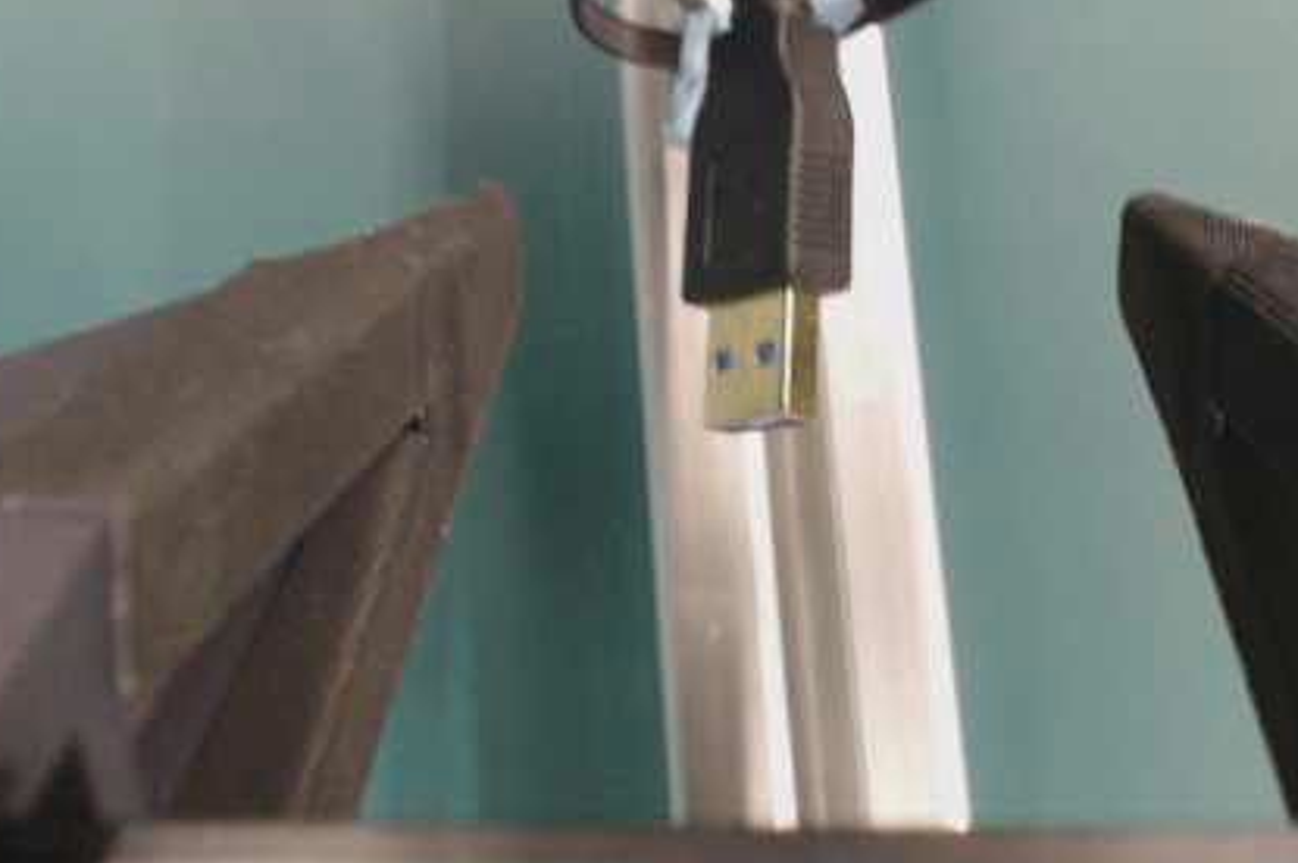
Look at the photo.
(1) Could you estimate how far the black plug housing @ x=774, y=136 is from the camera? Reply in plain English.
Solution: The camera sees the black plug housing @ x=774, y=136 at a depth of 176 mm.
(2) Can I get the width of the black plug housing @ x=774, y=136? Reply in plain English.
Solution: The black plug housing @ x=774, y=136 has a width of 15 mm.
